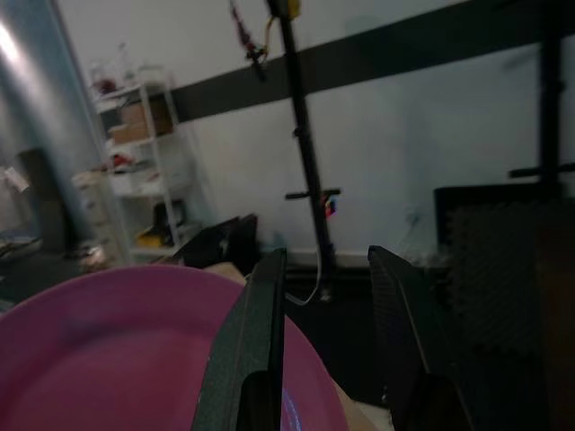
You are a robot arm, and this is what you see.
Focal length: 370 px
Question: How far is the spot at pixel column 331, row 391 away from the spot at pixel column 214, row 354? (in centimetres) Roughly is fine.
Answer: About 10 centimetres, straight-line.

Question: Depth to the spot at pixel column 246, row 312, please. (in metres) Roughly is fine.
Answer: Its depth is about 0.08 metres.

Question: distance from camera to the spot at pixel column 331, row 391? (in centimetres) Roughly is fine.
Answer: Roughly 16 centimetres.

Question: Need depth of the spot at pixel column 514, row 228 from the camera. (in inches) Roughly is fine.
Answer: Maybe 41 inches.

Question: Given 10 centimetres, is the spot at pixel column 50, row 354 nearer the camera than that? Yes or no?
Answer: No

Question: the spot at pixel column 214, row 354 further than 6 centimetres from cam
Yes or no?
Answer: Yes

